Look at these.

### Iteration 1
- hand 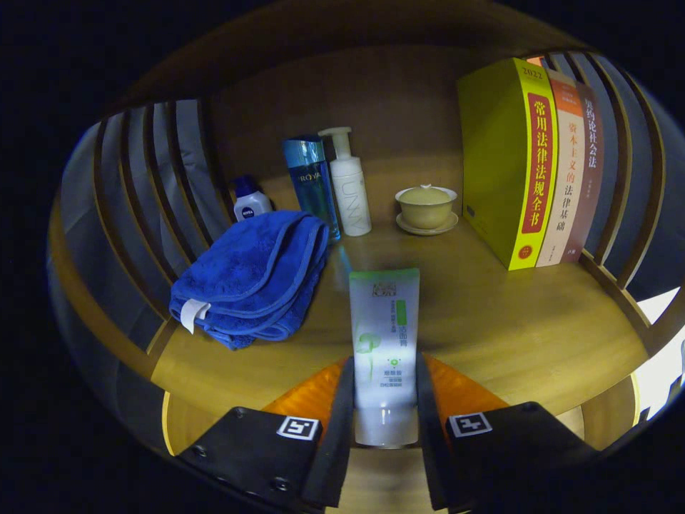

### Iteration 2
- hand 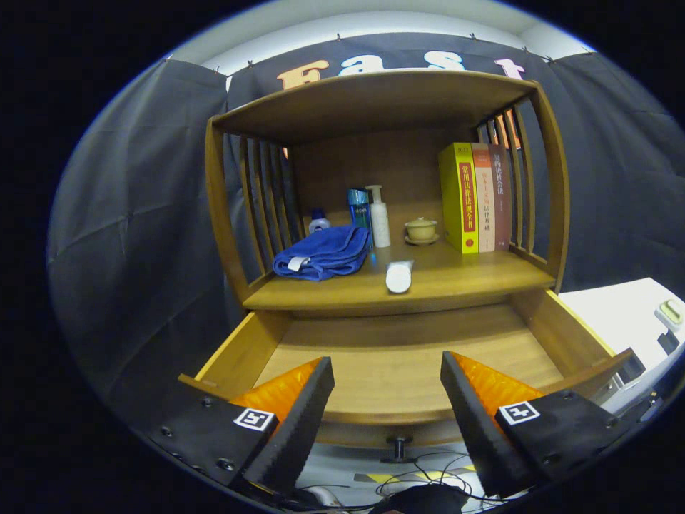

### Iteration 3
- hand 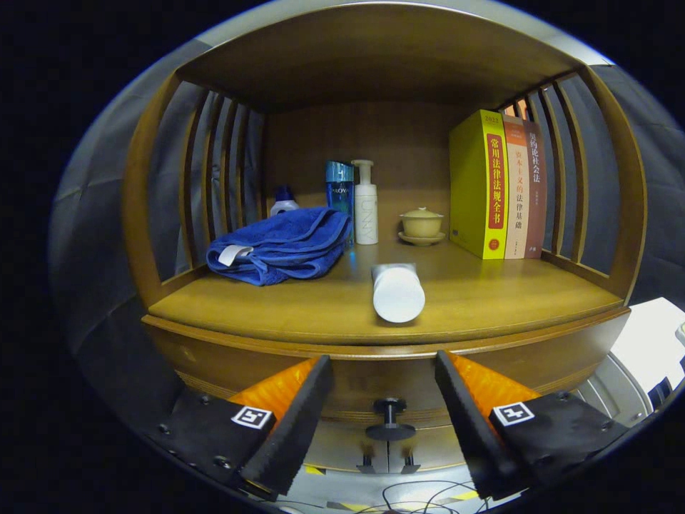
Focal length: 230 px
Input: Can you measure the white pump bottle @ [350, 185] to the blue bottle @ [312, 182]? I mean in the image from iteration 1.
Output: 58 mm
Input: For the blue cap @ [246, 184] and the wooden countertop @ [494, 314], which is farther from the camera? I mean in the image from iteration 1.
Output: the blue cap
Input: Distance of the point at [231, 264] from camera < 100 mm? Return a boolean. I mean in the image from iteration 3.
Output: false
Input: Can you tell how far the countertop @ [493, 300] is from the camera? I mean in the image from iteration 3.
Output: 190 mm
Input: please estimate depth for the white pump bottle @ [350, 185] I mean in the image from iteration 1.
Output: 330 mm
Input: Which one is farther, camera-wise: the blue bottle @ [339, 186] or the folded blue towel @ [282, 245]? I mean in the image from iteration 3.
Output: the blue bottle
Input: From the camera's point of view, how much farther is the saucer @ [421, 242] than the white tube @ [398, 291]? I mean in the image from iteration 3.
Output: 256 mm
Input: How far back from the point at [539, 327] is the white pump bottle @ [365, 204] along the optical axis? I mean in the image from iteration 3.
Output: 321 mm
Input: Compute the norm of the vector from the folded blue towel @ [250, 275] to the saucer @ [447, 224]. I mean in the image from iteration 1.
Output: 272 mm
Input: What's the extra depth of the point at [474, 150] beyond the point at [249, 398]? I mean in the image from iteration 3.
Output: 225 mm
